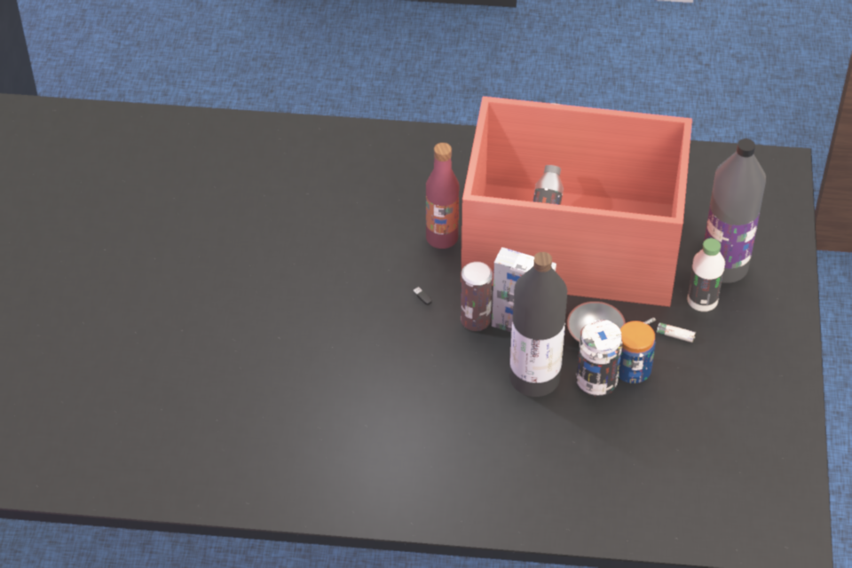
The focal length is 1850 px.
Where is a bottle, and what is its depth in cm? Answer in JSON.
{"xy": [737, 209], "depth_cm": 322.6}
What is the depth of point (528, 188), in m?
3.52
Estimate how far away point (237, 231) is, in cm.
345.9
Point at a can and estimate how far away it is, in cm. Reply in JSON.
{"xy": [476, 296], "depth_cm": 322.5}
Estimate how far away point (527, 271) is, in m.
3.04
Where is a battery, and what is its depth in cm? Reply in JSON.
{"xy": [675, 332], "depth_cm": 327.8}
